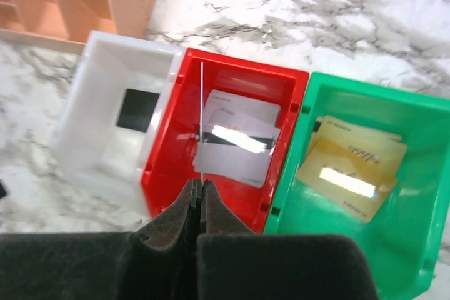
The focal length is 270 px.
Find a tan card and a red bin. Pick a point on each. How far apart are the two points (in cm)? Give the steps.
Tan card: pixel (346, 178), depth ≈ 27.8 cm
Red bin: pixel (267, 82), depth ≈ 26.3 cm
Offset across the image ≈ 12.7 cm
Depth offset = 27.8 - 26.3 = 1.5 cm
Straight-line distance = sqrt(offset across the image^2 + depth offset^2) = sqrt(12.7^2 + 1.5^2) = 12.8 cm
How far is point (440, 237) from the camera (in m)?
0.194
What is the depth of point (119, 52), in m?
0.313
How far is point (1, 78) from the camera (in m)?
0.435
